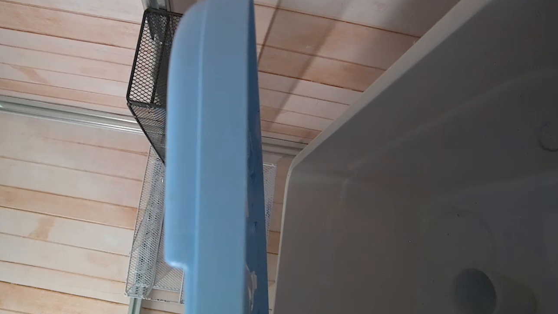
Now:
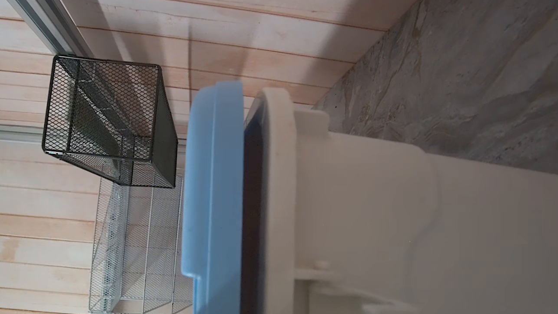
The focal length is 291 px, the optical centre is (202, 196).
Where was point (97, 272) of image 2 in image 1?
[133, 257]
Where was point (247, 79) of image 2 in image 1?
[322, 60]
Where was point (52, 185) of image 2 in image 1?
[92, 167]
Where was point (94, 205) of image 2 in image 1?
[137, 191]
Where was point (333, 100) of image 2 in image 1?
hidden
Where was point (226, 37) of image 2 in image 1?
[316, 6]
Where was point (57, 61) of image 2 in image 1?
[147, 17]
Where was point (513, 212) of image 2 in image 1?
out of view
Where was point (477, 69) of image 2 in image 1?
out of view
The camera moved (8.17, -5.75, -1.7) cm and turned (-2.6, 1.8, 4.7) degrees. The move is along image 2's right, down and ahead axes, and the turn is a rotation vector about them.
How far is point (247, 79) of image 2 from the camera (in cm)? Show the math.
Match in image 1: (322, 60)
Lens distortion: small, but non-square pixels can throw off triangulation
Estimated depth ≈ 46.4 cm
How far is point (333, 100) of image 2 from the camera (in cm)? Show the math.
Match in image 1: hidden, so can't triangulate
Estimated depth ≈ 44.6 cm
